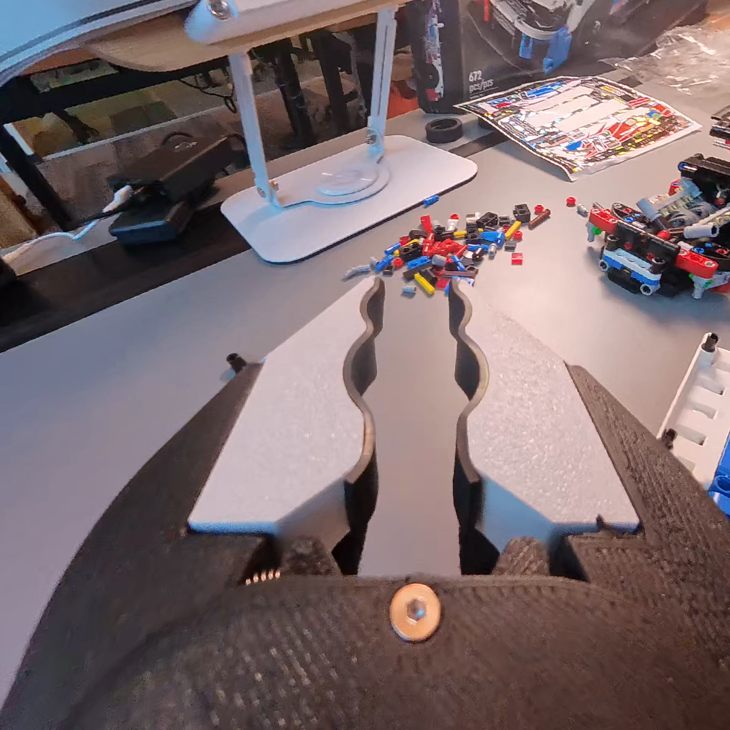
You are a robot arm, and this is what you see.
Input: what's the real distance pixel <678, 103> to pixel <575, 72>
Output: roughly 15.6cm
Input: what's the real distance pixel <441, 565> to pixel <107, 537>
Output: roughly 13.8cm
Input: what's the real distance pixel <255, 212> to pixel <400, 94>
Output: roughly 193.5cm
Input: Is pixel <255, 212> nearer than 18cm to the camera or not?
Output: No
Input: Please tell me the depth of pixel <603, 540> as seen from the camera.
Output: It's roughly 6.1cm from the lens.
